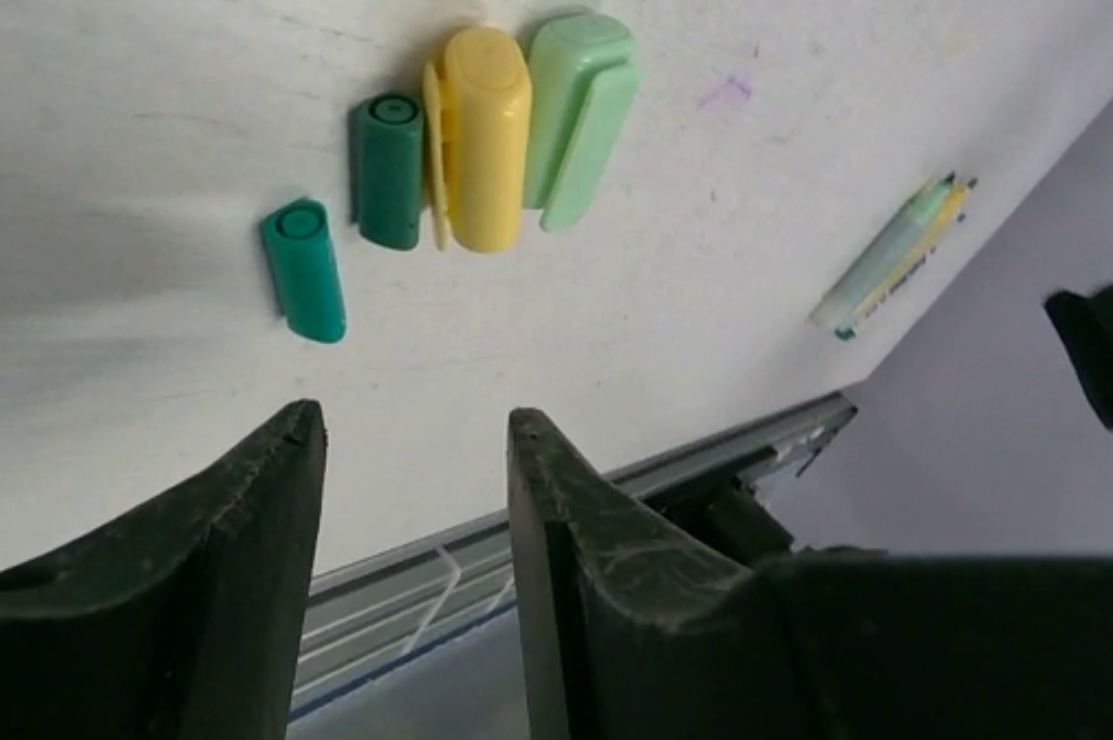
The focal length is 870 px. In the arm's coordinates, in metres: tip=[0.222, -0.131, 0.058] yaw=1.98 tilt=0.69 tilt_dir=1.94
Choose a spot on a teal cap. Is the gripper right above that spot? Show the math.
Teal cap: at (296, 230)
Spot straight below the gripper: (297, 299)
Error right in the picture ≈ 0.004 m
Error up in the picture ≈ 0.014 m
Picture right, in the arm's axes = (cos(yaw), sin(yaw)) = (cos(1.98), sin(1.98)) = (-0.398, 0.917)
Picture up, in the arm's axes = (-sin(yaw), cos(yaw)) = (-0.917, -0.398)
Move = error right × picture right + error up × picture up = 0.004 × (-0.398, 0.917) + 0.014 × (-0.917, -0.398) = (-0.014, -0.002) m
Goal = tip + move = (0.222, -0.131) + (-0.014, -0.002) = (0.208, -0.133) m
Distance to move = √((-0.014)² + (-0.002)²) = 0.014 m
Lined up (within 0.02 m)? 0.014 < 0.02, so yes
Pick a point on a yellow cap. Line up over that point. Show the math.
Yellow cap: at (477, 78)
Spot straight below the gripper: (297, 299)
Error right in the picture ≈ 0.039 m
Error up in the picture ≈ 0.037 m
Picture right, in the arm's axes = (cos(yaw), sin(yaw)) = (cos(1.98), sin(1.98)) = (-0.398, 0.917)
Picture up, in the arm's axes = (-sin(yaw), cos(yaw)) = (-0.917, -0.398)
Move = error right × picture right + error up × picture up = 0.039 × (-0.398, 0.917) + 0.037 × (-0.917, -0.398) = (-0.049, 0.021) m
Goal = tip + move = (0.222, -0.131) + (-0.049, 0.021) = (0.173, -0.110) m
Distance to move = √((-0.049)² + 0.021²) = 0.053 m
Lined up already (within 0.02 m)? 0.053 ≥ 0.02, so no
